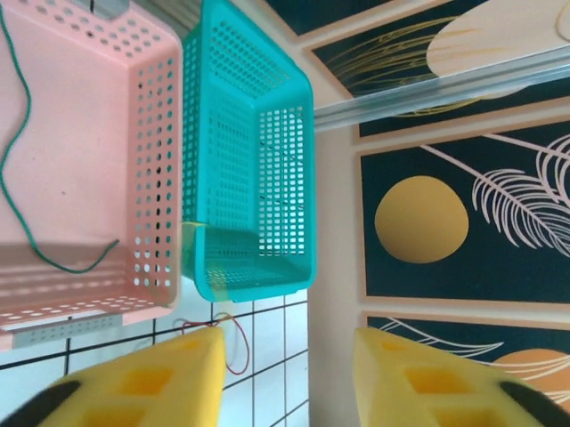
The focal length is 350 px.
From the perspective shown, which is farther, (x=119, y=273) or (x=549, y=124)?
(x=549, y=124)

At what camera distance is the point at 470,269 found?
2.144 ft

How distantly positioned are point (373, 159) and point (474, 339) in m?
0.40

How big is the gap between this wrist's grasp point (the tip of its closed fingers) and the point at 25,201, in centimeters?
32.3

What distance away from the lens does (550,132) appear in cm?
60.8

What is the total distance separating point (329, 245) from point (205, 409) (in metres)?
0.74

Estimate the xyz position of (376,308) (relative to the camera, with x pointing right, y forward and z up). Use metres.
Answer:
(0.195, 0.736, -0.194)

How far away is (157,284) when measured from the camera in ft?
1.21

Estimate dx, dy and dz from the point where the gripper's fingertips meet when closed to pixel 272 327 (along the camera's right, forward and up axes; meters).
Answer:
(-0.020, 0.541, -0.169)

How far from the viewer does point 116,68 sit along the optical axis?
0.40m

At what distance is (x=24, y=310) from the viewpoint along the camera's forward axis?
299 mm

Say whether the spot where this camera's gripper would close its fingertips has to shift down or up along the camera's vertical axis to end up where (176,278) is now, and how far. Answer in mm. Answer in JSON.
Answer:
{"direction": "down", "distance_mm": 30}

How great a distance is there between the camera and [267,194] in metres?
0.60

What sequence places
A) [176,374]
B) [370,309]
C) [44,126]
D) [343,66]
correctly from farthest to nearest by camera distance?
1. [370,309]
2. [343,66]
3. [44,126]
4. [176,374]

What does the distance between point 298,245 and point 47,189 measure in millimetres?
353

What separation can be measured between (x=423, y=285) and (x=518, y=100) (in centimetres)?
38.4

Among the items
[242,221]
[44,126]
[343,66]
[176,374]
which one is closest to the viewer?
[176,374]

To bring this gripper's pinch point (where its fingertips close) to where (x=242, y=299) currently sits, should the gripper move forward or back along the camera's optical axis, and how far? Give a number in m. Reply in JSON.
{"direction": "forward", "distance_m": 0.311}

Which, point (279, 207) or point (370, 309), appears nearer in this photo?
point (279, 207)

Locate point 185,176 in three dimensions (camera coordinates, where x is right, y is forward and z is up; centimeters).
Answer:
(-10.9, 39.4, 4.4)

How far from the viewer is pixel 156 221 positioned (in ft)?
1.23

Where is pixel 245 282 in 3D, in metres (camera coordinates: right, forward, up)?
(-0.048, 0.446, -0.085)

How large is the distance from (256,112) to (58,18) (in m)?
0.33

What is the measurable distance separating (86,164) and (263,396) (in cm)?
46.3

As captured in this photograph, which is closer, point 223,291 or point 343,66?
point 223,291

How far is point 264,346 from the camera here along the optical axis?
0.61 meters

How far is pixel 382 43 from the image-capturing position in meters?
0.57
